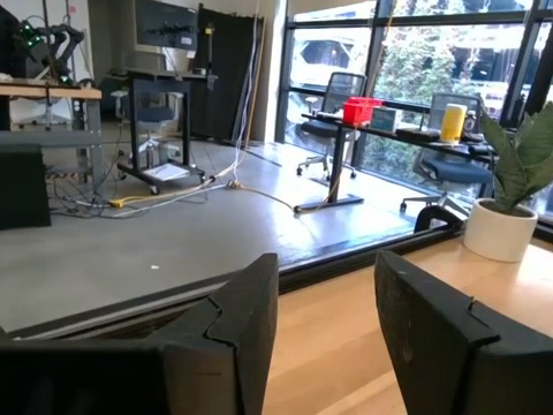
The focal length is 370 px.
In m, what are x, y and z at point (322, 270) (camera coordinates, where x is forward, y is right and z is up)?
(0.465, 0.057, -0.078)

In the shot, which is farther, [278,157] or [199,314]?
[278,157]

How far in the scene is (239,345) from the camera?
6.6 cm

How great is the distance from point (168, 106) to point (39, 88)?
4.757 ft

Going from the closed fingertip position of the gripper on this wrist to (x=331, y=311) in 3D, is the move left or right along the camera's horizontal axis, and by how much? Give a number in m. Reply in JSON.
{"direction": "right", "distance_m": 0.047}

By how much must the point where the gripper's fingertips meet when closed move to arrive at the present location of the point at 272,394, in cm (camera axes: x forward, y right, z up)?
(18.9, -1.7, -13.1)

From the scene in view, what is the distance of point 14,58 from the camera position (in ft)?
8.661

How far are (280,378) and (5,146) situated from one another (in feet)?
8.457

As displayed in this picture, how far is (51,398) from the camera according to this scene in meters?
0.037

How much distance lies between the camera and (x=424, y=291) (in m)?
0.078

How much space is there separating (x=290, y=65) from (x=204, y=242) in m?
3.104

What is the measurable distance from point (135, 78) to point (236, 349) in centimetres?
310.6

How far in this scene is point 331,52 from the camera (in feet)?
13.841

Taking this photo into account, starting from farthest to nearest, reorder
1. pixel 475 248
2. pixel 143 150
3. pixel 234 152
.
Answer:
pixel 234 152
pixel 143 150
pixel 475 248

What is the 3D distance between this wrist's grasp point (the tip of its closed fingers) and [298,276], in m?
0.341

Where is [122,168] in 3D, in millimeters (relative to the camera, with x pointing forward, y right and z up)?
(3168, -1289, 324)

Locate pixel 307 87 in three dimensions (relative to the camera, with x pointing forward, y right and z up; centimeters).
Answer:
(454.4, 37.3, 146.8)

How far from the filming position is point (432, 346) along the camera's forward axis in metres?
0.068

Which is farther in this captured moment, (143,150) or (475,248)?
(143,150)

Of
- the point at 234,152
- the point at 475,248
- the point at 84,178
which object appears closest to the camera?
the point at 475,248

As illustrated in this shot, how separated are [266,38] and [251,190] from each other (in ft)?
7.265

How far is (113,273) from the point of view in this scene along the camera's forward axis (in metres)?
1.951

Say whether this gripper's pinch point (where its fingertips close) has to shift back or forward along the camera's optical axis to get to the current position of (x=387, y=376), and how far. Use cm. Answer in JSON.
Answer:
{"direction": "forward", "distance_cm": 21.6}

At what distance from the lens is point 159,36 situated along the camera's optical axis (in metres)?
2.954

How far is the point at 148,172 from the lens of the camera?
10.269 feet

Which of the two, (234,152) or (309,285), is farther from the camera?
(234,152)

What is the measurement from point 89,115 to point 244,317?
288.1 cm
